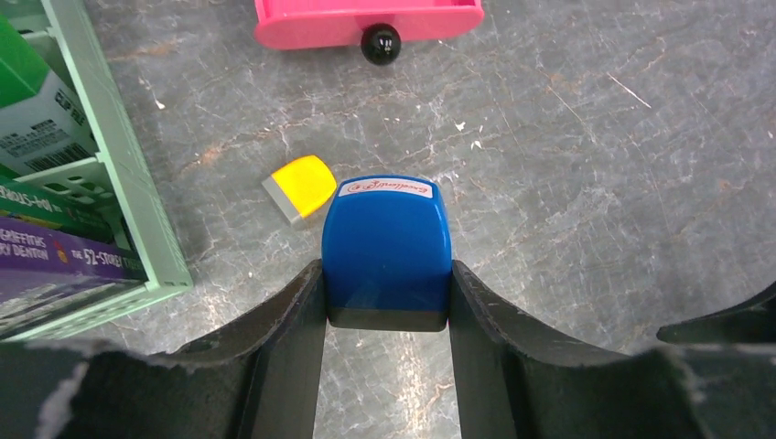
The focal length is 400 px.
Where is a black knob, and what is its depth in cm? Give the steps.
Location: (381, 41)
Edge pixels: (361, 44), (400, 44)
Apparent span = 400 - 361 = 39 px
True span ~ 2.8 cm
Distance = focal length * true span / apparent span = 400 * 2.8 / 39 = 28.7 cm
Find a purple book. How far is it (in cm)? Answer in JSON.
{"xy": [58, 265], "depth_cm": 16.3}
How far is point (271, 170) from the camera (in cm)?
33.7
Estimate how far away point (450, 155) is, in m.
0.39
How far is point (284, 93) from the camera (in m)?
0.35
